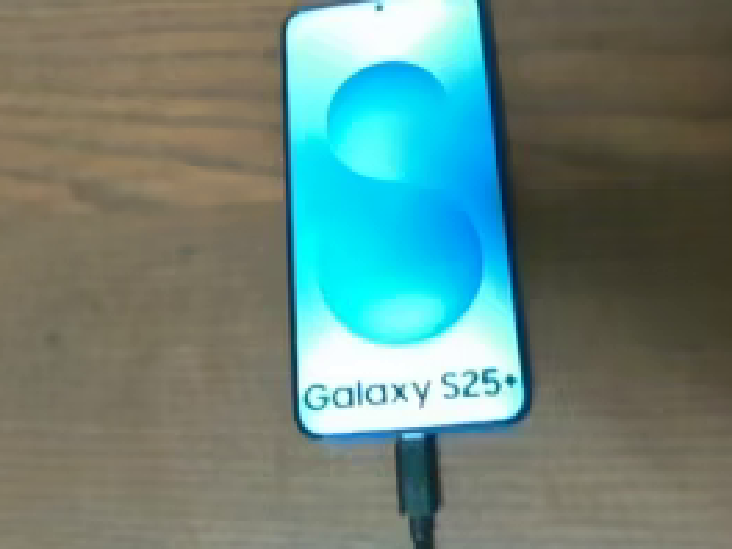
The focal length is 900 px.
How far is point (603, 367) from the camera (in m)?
0.283
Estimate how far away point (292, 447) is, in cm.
29.2
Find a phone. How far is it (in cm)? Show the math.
Pixel: (403, 275)
Edges: (290, 219), (508, 201)
Apparent span = sqrt((508 - 290)^2 + (219 - 201)^2) = 219 px
True span: about 7.4 cm
Depth = focal length * true span / apparent span = 900 * 7.4 / 219 = 30.4 cm
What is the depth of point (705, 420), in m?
0.272
